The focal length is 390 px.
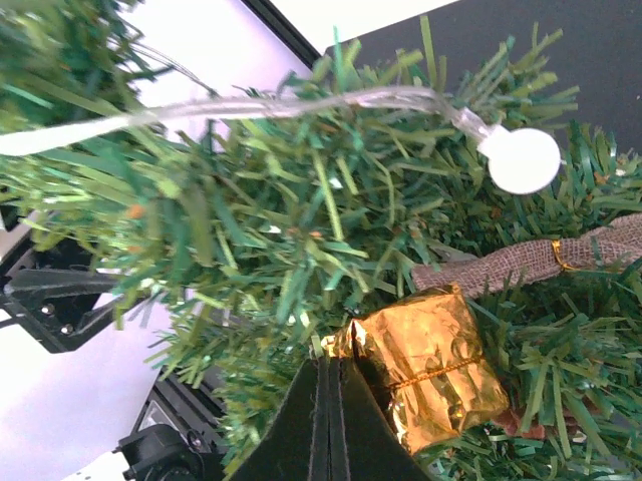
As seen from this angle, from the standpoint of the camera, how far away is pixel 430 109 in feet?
0.27

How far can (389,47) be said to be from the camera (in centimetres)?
69.1

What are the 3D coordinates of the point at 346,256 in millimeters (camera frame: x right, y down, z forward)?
(6, 3, 80)

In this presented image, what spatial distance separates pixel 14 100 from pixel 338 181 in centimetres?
6.0

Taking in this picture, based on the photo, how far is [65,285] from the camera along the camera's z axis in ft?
0.81

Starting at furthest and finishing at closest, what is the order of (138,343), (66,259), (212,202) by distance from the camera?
1. (138,343)
2. (66,259)
3. (212,202)

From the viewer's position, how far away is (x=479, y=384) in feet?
0.30

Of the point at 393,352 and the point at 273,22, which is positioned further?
the point at 273,22

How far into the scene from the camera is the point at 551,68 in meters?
0.45

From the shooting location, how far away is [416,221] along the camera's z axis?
0.09m

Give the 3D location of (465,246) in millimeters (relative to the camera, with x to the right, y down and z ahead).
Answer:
(60, 2, 158)

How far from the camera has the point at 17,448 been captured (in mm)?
629

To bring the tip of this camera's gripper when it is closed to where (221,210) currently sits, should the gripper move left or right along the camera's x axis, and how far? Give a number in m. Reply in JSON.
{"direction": "left", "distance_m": 0.022}

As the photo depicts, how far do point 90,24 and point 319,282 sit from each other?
73 millimetres

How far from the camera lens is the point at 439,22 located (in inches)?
24.63

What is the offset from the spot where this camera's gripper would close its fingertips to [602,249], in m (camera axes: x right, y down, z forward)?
(0.088, -0.031, 0.028)

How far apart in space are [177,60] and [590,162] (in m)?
0.74

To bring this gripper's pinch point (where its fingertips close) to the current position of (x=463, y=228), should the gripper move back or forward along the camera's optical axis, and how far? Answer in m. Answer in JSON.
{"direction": "forward", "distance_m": 0.063}

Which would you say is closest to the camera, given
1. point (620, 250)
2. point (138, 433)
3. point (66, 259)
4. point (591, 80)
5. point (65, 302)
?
point (620, 250)

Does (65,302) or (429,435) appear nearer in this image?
(429,435)

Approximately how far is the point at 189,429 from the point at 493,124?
676 mm

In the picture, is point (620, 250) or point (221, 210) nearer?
point (221, 210)

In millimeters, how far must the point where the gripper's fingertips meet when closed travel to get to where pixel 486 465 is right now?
81

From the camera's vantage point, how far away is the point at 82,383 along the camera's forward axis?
0.68 meters

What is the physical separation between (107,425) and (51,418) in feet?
0.32

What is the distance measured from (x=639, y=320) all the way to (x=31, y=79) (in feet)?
0.53

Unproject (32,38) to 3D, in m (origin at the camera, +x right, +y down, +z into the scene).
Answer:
(-0.053, -0.038, 0.073)
